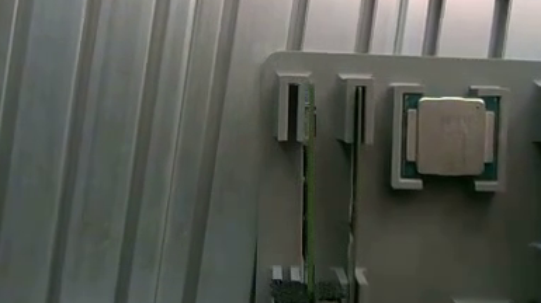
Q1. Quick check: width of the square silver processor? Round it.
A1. The estimated width of the square silver processor is 0.04 m.

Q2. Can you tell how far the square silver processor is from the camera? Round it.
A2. Along the camera's viewing axis, the square silver processor is 0.31 m out.

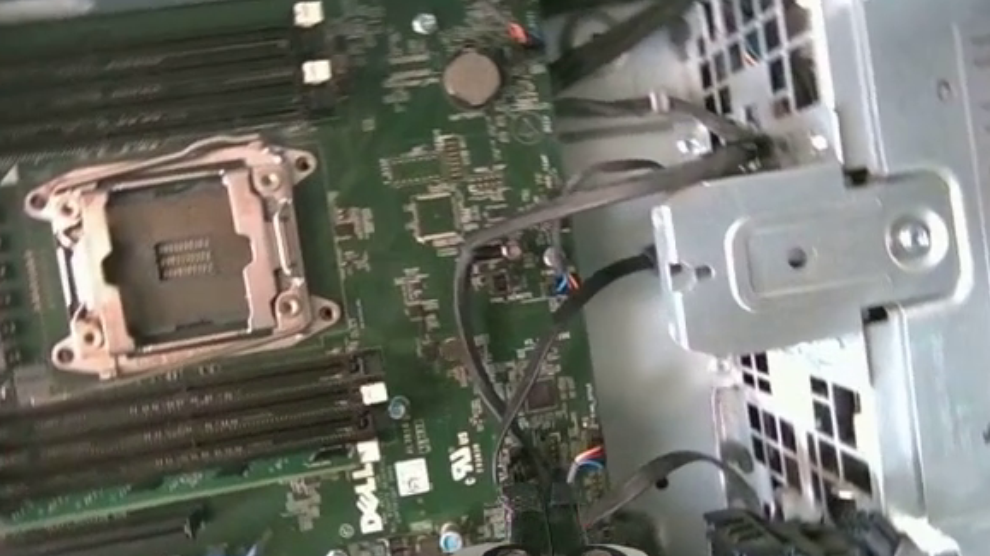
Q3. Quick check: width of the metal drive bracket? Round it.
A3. The estimated width of the metal drive bracket is 0.05 m.

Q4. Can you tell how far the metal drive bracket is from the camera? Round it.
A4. Along the camera's viewing axis, the metal drive bracket is 0.19 m out.

